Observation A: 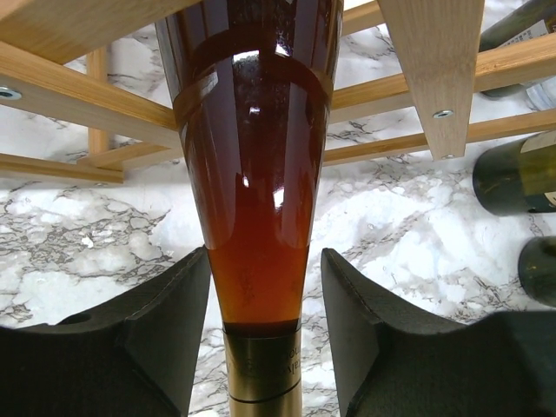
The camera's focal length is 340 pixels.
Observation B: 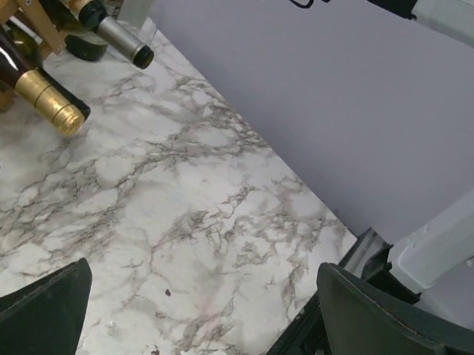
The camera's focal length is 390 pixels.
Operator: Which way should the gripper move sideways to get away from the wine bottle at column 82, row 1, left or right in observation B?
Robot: right
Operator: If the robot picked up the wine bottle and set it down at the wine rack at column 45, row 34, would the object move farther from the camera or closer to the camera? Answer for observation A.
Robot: closer
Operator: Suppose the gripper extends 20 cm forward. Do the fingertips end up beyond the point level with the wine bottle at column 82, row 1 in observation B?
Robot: No
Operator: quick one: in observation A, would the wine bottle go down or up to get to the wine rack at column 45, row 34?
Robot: up
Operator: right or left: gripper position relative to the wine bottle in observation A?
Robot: left
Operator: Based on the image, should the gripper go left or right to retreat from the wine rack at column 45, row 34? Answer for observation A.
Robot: right
